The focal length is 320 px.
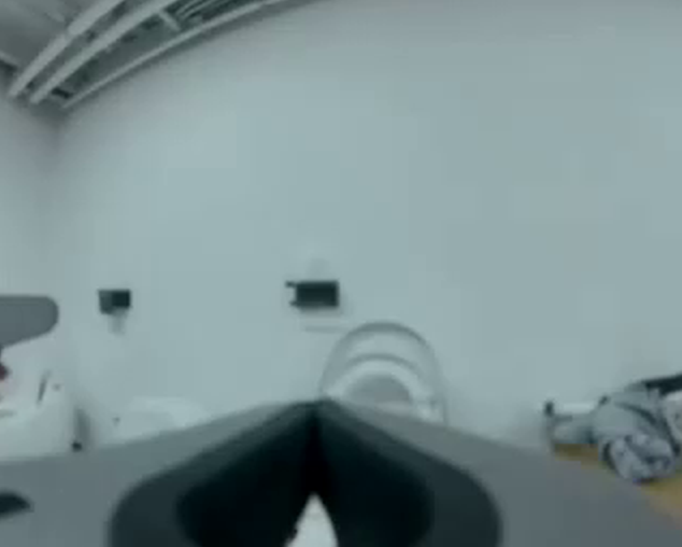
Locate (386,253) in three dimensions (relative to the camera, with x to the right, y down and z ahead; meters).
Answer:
(0.158, -0.070, 1.119)

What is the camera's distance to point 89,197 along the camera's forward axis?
1723 mm

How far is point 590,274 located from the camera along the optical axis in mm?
913

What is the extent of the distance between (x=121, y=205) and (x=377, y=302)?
5.043ft

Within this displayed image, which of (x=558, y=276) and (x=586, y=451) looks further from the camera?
(x=558, y=276)

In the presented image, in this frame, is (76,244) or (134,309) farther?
(76,244)

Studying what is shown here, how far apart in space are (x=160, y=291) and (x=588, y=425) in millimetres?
1708

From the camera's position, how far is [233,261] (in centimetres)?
131.0

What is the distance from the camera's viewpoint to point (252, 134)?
1.32 meters

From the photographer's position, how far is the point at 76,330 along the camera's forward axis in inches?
65.81

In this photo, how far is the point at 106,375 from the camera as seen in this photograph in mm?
1545

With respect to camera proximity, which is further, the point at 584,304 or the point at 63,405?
the point at 63,405

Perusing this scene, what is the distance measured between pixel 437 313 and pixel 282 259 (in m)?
0.60

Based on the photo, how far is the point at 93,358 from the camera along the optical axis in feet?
5.22

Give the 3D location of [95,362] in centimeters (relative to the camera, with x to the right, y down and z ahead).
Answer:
(-143.2, 55.8, 158.6)

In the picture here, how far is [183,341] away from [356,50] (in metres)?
1.50

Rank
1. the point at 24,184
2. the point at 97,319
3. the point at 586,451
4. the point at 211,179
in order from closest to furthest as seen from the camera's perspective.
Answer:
the point at 586,451 < the point at 211,179 < the point at 97,319 < the point at 24,184

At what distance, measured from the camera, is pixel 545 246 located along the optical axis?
3.160ft

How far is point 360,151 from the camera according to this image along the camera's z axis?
1.17 meters

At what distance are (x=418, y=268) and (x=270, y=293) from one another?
572 millimetres

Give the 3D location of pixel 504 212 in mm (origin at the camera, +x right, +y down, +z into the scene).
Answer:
(544, -195, 1007)

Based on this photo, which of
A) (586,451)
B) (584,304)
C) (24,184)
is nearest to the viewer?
(586,451)

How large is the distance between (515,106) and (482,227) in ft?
1.52
